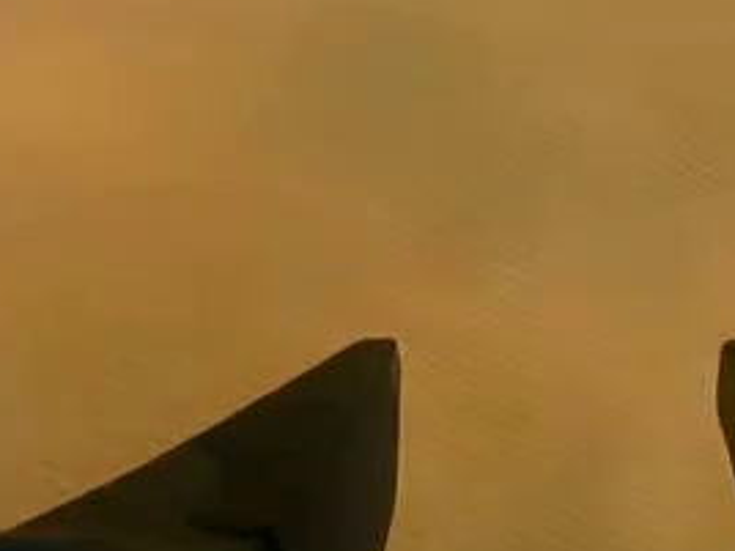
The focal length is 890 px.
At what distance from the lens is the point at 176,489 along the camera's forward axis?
6.7 centimetres

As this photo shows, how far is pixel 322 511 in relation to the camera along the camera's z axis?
7.2 centimetres

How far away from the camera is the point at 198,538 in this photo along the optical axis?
6.0 cm

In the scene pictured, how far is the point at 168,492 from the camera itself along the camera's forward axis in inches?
2.62

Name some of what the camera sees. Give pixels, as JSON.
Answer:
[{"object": "cloth", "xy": [264, 64]}]

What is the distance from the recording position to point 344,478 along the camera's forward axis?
0.258 ft
